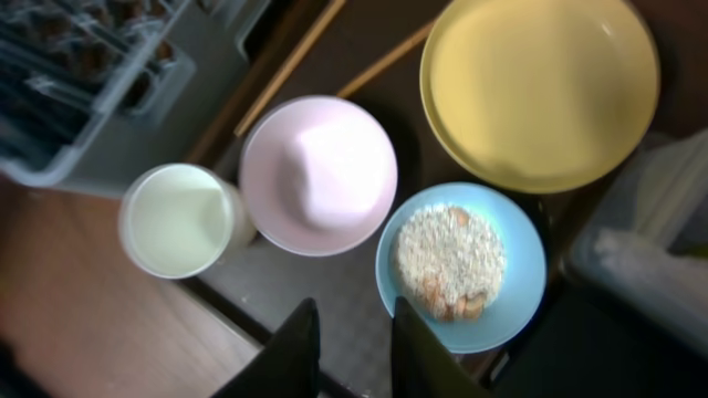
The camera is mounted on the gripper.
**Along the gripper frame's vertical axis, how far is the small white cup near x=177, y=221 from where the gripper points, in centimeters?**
5.6 down

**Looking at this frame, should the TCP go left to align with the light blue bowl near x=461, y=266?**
No.

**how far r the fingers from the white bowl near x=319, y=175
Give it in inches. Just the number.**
9.1

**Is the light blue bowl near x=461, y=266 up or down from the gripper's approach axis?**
down

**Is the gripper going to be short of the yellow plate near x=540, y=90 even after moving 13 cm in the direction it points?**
Yes.

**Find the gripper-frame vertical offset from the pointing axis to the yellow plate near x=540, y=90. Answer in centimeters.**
2.8 up

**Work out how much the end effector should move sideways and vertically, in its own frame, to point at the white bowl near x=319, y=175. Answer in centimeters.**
2.9 to the left / 4.3 down

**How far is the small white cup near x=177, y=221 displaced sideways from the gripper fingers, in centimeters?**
13.0 to the left

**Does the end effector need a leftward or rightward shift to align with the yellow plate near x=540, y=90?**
right

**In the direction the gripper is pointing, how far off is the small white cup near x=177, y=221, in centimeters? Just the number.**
16.3

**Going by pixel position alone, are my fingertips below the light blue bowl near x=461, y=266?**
Yes.

